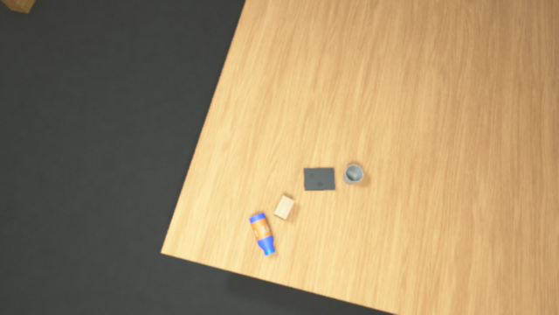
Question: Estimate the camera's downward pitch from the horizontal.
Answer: 73 degrees.

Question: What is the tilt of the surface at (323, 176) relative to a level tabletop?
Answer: 0 degrees.

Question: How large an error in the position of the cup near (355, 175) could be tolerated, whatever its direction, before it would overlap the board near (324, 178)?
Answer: 0.026 m.

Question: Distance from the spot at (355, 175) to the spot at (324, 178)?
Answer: 0.098 m.

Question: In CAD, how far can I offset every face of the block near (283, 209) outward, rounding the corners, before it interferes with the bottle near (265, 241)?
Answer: 0.024 m.

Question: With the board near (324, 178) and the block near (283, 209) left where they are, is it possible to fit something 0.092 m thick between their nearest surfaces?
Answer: No.

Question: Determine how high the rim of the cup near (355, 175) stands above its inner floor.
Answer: 0.054 m.

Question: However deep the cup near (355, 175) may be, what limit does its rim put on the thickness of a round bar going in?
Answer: 0.048 m.

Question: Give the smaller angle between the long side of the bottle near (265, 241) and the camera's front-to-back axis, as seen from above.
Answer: 24 degrees.

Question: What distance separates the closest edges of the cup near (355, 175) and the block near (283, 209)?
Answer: 0.163 m.

